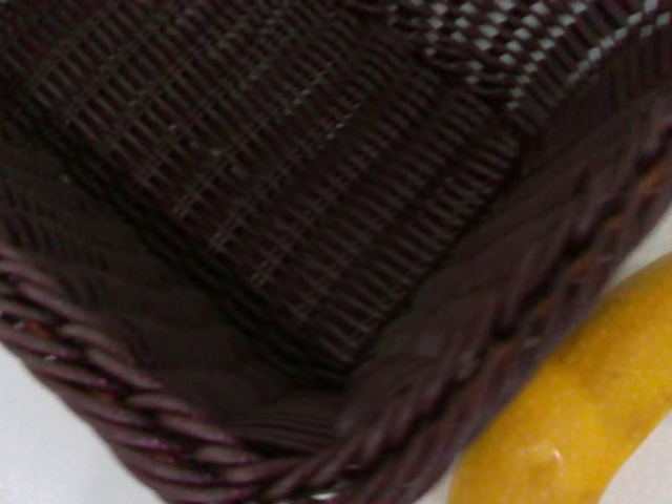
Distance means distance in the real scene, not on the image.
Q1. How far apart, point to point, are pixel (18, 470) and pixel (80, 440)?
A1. roughly 2.5cm

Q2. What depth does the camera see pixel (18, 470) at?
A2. roughly 24.7cm

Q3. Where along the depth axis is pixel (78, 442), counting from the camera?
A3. roughly 25.1cm

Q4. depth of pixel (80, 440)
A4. roughly 25.1cm

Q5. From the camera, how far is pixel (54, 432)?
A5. roughly 25.2cm

